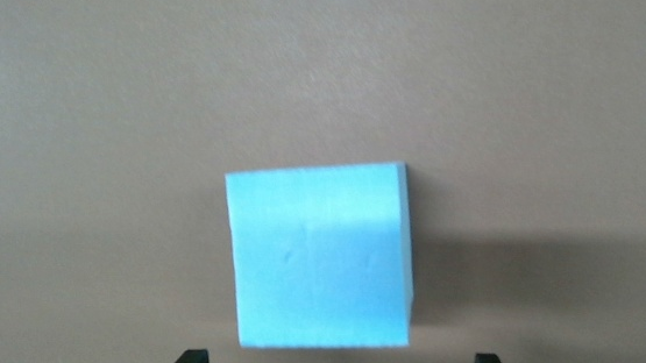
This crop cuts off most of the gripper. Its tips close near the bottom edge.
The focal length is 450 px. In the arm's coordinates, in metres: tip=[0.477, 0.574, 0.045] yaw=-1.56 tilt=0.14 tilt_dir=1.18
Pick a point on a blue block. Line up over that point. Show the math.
Blue block: pixel (321, 234)
Spot straight below the gripper: (365, 316)
Error right in the picture ≈ -0.004 m
Error up in the picture ≈ 0.048 m
Picture right, in the arm's axes = (cos(yaw), sin(yaw)) = (cos(-1.56), sin(-1.56)) = (0.011, -1.000)
Picture up, in the arm's axes = (-sin(yaw), cos(yaw)) = (1.000, 0.011)
Move = error right × picture right + error up × picture up = -0.004 × (0.011, -1.000) + 0.048 × (1.000, 0.011) = (0.048, 0.005) m
Target = tip + move = (0.477, 0.574) + (0.048, 0.005) = (0.525, 0.579) m
Length of the move = √(0.048² + 0.005²) = 0.048 m
Already lined up (within 0.02 m)? 0.048 ≥ 0.02, so no
